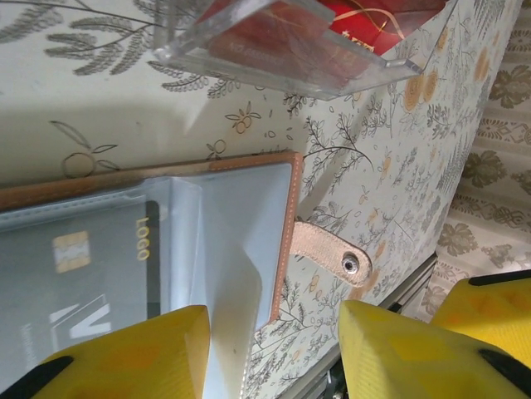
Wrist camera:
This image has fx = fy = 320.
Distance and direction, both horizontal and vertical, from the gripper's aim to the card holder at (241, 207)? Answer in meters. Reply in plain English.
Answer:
0.014 meters to the left and 0.009 meters up.
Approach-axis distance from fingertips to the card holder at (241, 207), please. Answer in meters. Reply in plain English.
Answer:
Approximately 0.053 meters.
